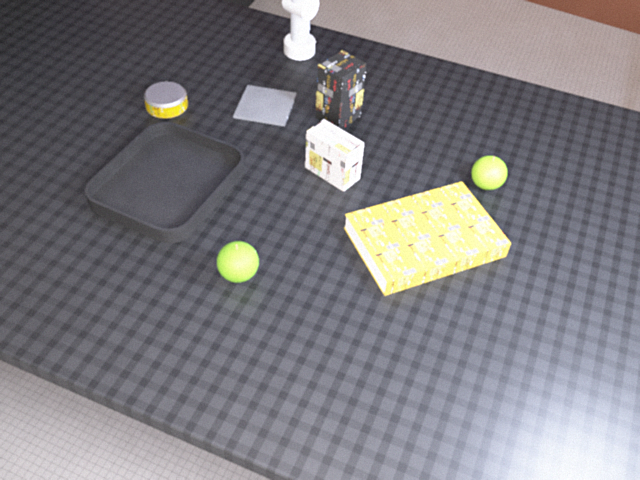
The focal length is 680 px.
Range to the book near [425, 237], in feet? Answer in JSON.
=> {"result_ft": 3.8}
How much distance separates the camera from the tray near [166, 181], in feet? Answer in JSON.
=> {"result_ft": 4.1}
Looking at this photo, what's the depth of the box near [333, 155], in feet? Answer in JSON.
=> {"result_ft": 4.0}
